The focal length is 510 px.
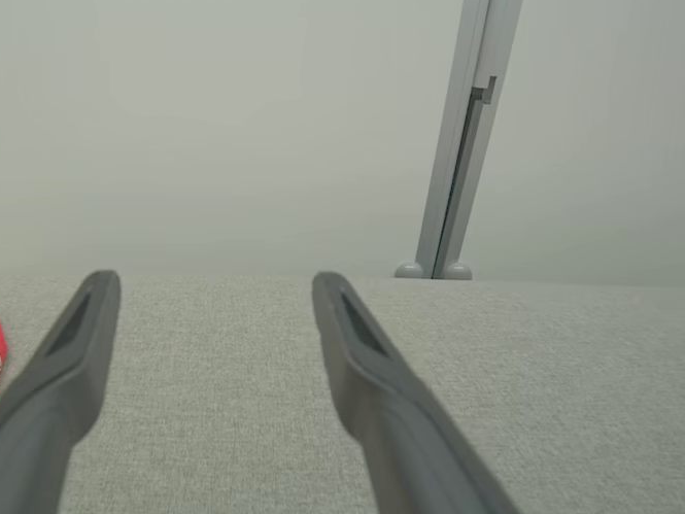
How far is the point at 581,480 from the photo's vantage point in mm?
269

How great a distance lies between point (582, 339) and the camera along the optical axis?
38.9 cm

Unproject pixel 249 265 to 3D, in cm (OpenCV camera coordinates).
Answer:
(-14.0, 1.3, 75.9)

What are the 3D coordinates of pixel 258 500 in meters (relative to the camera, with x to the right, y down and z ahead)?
(-0.039, 0.113, 0.231)

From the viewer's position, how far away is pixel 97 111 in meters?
0.625

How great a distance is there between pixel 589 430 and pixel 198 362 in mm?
223

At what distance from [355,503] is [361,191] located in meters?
0.533

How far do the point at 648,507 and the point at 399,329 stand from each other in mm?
164

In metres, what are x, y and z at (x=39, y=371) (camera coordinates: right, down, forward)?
(-0.045, 0.018, 0.069)

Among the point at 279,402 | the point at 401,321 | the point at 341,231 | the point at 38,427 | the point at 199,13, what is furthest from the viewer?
the point at 341,231

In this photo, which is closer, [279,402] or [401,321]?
[279,402]

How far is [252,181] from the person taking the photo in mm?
700

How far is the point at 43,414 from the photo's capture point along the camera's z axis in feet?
0.209

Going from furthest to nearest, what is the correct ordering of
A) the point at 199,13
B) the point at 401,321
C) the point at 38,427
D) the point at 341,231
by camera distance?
the point at 341,231 → the point at 199,13 → the point at 401,321 → the point at 38,427

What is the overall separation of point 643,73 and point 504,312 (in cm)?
47.5

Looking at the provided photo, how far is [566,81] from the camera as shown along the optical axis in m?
0.703

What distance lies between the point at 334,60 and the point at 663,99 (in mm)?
425

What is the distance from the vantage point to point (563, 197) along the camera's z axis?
2.554ft

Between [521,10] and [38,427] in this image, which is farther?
[521,10]

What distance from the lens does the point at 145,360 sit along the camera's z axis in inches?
12.17

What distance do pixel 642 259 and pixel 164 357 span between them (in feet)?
2.494

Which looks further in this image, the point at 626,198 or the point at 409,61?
the point at 626,198

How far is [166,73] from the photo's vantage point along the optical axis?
24.34 inches
